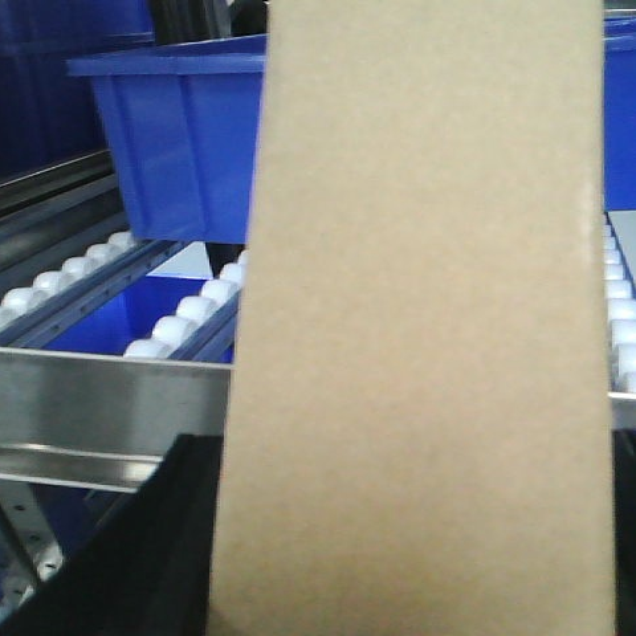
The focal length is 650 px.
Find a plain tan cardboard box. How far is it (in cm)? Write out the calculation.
Pixel: (416, 489)
Opposite edges: (241, 317), (600, 317)
Apparent size = 600 − 241 = 359 px
Real size ≈ 4.6 cm
Distance = focal length × real size / apparent size = 650 × 4.6 / 359 = 8.3 cm
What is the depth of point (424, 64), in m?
0.088
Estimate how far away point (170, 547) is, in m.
0.081
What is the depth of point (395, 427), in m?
0.082
